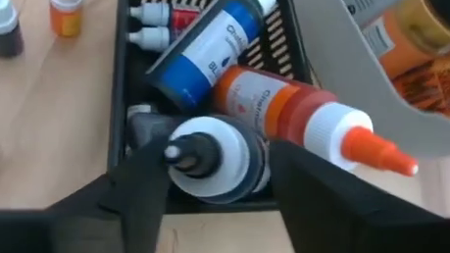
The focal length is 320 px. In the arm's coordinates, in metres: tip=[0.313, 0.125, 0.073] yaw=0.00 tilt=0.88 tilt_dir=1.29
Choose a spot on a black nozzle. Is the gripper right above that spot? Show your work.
Black nozzle: pixel (214, 159)
Going straight down, the gripper lands at: (227, 147)
Gap right in the picture ≈ -0.008 m
Gap up in the picture ≈ -0.007 m
Picture right, in the arm's axes = (cos(yaw), sin(yaw)) = (cos(0.00), sin(0.00)) = (1.000, 0.000)
Picture up, in the arm's axes = (-sin(yaw), cos(yaw)) = (0.000, 1.000)
Move = gap right × picture right + gap up × picture up = -0.008 × (1.000, 0.000) + (-0.007) × (0.000, 1.000) = (-0.008, -0.007) m
Goal = tip + move = (0.313, 0.125) + (-0.008, -0.007) = (0.305, 0.118) m
Distance to move = √((-0.008)² + (-0.007)²) = 0.011 m
Lined up (within 0.02 m)? 0.011 < 0.02, so yes
